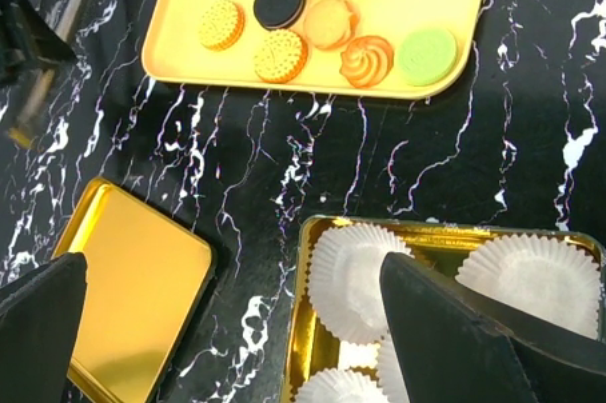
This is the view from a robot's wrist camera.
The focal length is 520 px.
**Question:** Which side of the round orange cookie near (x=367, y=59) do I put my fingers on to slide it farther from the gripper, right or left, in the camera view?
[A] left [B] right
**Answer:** [A] left

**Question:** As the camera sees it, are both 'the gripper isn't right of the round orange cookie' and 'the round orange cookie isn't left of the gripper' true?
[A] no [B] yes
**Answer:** [B] yes

